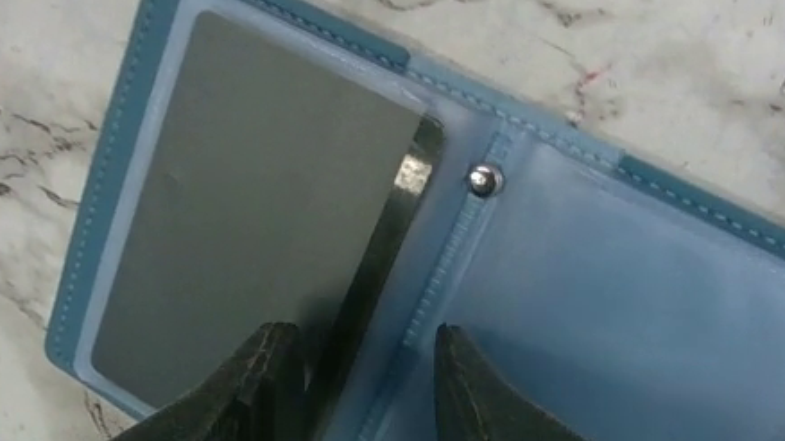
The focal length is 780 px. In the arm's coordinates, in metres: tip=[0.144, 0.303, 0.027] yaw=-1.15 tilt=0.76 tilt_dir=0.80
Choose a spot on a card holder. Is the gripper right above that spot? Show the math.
Card holder: pixel (708, 339)
Going straight down, the gripper lands at: (386, 328)
Error right in the picture ~ 0.062 m
Error up in the picture ~ 0.003 m
Picture right, in the arm's axes = (cos(yaw), sin(yaw)) = (cos(-1.15), sin(-1.15)) = (0.408, -0.913)
Picture up, in the arm's axes = (-sin(yaw), cos(yaw)) = (0.913, 0.408)
Move = error right * picture right + error up * picture up = 0.062 * (0.408, -0.913) + 0.003 * (0.913, 0.408) = (0.028, -0.055) m
New position = tip + move = (0.144, 0.303) + (0.028, -0.055) = (0.172, 0.248) m
Distance to move = sqrt(0.028**2 + (-0.055)**2) = 0.062 m
Lined up (within 0.02 m)? 0.062 >= 0.02, so no
